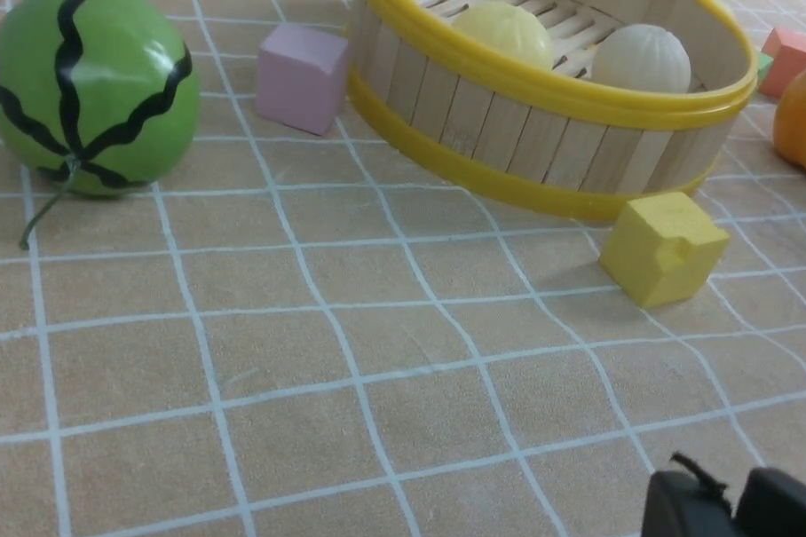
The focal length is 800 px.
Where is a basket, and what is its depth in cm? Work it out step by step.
Position in the image: (564, 145)
Edge pixels: (357, 110), (740, 110)
Size in the image = 740 − 357 = 383 px
Physical size ≈ 18.3 cm
Distance from the camera = focal length × physical size ÷ size in the image = 800 × 18.3 ÷ 383 = 38.2 cm
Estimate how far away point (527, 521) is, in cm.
25.1
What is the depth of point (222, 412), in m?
0.252
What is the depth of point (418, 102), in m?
0.369
